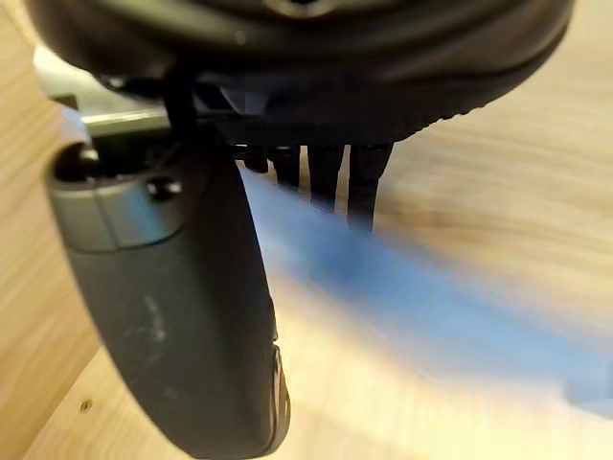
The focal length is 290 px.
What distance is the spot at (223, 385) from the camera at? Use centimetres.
Looks like 6.5 cm.
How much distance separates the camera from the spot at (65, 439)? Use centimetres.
Approximately 29.9 cm.
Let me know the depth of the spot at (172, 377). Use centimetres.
Roughly 6.1 cm from the viewpoint.
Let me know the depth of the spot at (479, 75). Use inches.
1.9 in.
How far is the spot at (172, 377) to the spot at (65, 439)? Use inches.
My estimate is 15.0 in.
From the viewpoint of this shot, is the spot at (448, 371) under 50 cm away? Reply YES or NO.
YES
